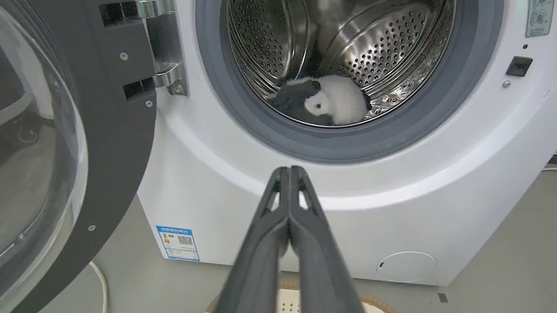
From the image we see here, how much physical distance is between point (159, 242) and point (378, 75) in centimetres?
64.8

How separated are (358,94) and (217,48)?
35.4cm

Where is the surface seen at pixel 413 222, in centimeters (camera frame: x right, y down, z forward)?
(22.3, 11.0, 43.1)

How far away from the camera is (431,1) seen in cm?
58.5

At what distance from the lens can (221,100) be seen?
36.9cm

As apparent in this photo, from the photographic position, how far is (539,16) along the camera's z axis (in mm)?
255

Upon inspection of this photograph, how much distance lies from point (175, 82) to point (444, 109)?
1.141 feet

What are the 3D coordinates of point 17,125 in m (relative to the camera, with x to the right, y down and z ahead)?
(-0.228, -0.027, 0.240)

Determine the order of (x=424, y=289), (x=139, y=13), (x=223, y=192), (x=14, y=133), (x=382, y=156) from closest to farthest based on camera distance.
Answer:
(x=14, y=133), (x=139, y=13), (x=382, y=156), (x=223, y=192), (x=424, y=289)

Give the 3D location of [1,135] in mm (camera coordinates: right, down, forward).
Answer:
(-241, -18, 239)

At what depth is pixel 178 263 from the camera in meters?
0.614

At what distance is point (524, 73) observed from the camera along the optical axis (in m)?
0.289

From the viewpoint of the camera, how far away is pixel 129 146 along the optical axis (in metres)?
0.315

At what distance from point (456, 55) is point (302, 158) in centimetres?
24.1

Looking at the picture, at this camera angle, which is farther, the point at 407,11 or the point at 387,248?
the point at 407,11

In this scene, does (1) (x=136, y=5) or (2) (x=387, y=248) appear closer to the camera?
(1) (x=136, y=5)

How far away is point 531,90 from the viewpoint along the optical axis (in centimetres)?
29.7

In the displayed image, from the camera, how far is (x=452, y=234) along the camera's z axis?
0.437 m

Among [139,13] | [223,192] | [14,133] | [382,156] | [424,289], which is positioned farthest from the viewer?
[424,289]

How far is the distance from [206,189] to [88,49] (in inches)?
10.00

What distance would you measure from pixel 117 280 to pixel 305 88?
1.852 feet

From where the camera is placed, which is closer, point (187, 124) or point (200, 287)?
point (187, 124)

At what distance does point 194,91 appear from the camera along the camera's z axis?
366 mm
